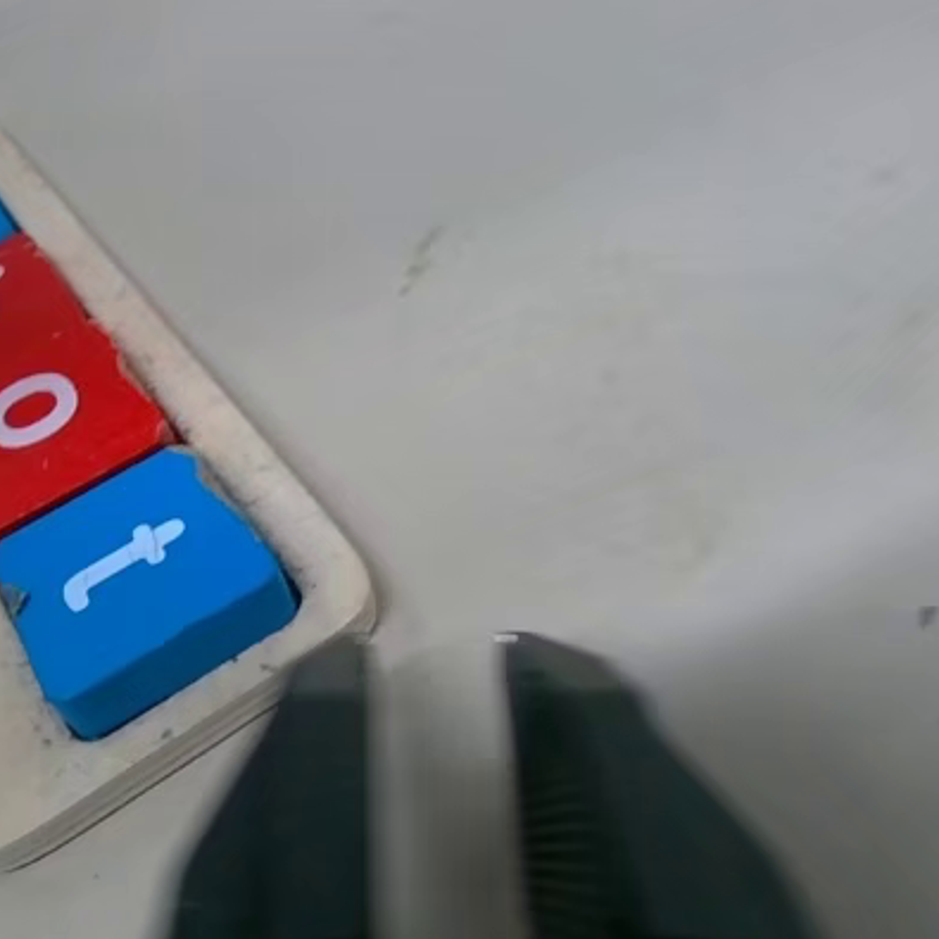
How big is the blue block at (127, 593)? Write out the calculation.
Physical size ≈ 3.0 cm
Opposite edges: (30, 651), (245, 524)
Size in pixels = √((245 − 30)² + (651 − 524)²) = 250 px
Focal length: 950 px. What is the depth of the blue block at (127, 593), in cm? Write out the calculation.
Distance from the camera = focal length × physical size / size in pixels = 950 × 3.0 / 250 = 11.4 cm
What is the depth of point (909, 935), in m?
0.087
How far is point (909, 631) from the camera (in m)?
0.104
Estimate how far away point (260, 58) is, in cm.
19.5
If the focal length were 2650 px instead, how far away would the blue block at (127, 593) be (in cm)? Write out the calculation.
Distance from the camera = focal length × physical size / size in pixels = 2650 × 3.0 / 250 = 31.8 cm
